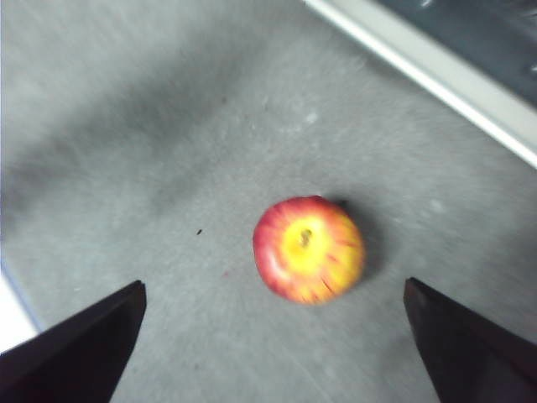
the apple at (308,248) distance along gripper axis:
104 mm
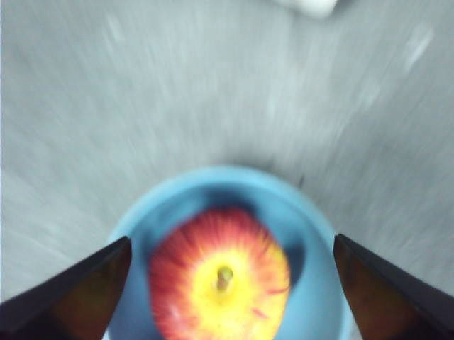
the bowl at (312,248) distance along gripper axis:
42 mm
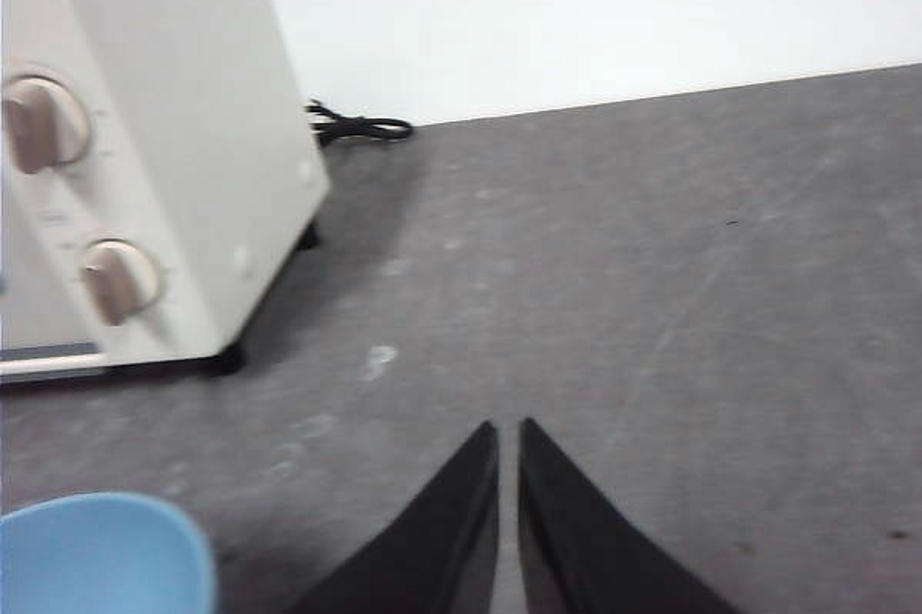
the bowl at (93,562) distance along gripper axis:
80 mm
